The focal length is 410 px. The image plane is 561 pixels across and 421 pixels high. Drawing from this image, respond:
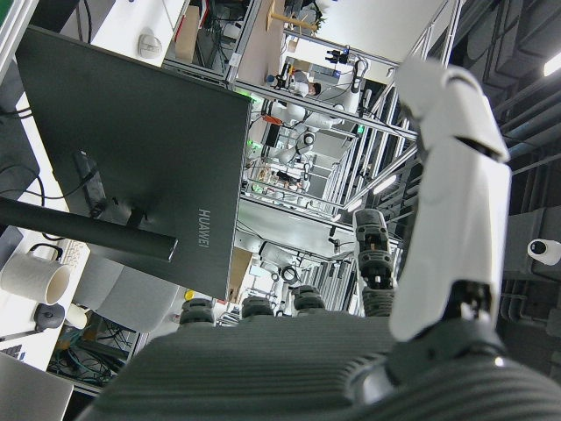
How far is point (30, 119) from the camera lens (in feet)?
2.351

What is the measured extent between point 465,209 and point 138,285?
1.749 meters

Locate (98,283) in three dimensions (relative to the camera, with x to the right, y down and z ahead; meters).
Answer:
(-0.751, 0.288, 1.666)

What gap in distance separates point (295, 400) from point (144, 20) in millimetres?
1133

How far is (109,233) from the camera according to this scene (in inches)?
24.51

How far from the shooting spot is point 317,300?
247 mm

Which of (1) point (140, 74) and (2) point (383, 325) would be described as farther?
(1) point (140, 74)

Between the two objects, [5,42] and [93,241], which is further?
[93,241]

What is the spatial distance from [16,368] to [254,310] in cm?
71.2

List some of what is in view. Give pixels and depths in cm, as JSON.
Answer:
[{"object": "white mug", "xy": [35, 281], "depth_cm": 77.3}]

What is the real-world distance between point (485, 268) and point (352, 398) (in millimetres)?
55

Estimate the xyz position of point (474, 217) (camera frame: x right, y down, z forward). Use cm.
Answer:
(6.0, 0.1, 12.6)

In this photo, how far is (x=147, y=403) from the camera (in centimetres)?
12.0

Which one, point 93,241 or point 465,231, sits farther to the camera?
point 93,241

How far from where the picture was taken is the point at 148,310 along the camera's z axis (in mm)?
1686

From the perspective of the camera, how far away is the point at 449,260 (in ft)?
0.410

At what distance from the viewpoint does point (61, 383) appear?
0.747m

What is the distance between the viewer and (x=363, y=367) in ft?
0.432
